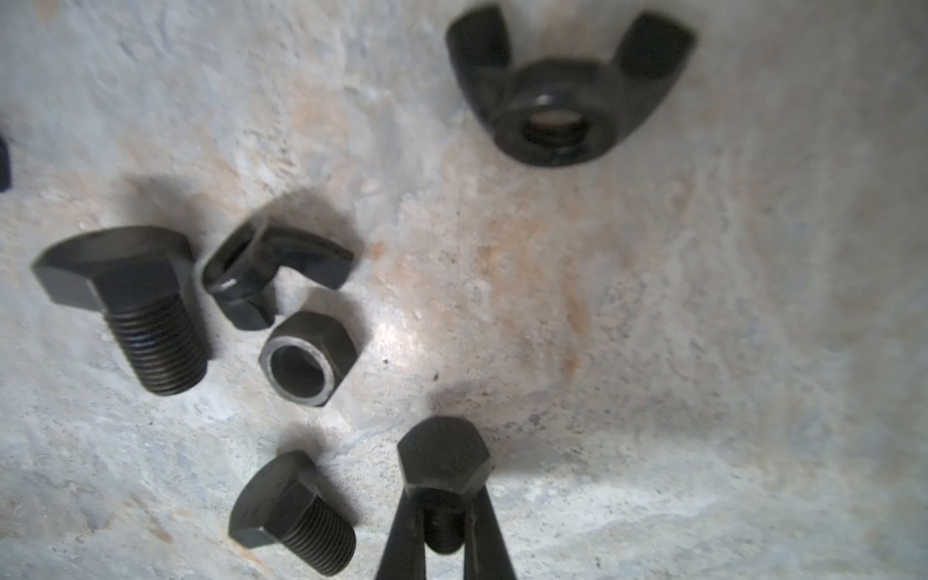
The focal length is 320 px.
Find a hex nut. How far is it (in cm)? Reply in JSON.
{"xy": [307, 357], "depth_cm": 8.6}
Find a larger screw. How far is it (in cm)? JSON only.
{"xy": [282, 512], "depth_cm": 9.4}
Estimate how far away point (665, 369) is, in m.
0.08
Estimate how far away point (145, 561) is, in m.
0.16
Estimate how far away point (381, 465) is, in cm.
10.7
